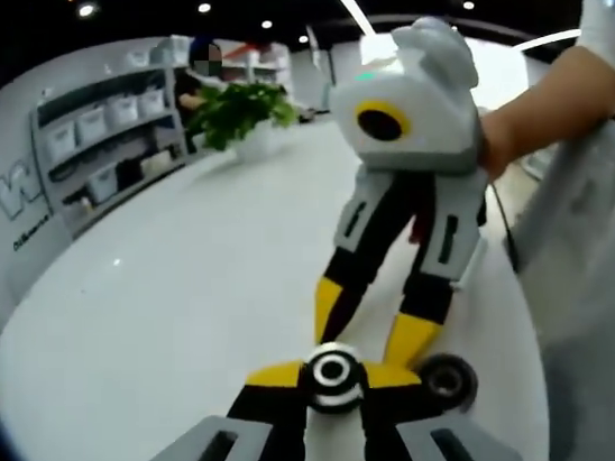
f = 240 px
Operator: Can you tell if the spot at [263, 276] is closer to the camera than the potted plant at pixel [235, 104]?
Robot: Yep
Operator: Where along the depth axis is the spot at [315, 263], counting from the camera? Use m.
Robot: 0.236 m
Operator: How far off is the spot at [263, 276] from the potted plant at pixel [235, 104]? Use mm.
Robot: 598 mm
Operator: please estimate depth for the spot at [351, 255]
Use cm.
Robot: 14.7 cm
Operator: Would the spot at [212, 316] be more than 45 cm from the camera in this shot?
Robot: Nope
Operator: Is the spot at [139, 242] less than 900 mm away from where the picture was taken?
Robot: Yep
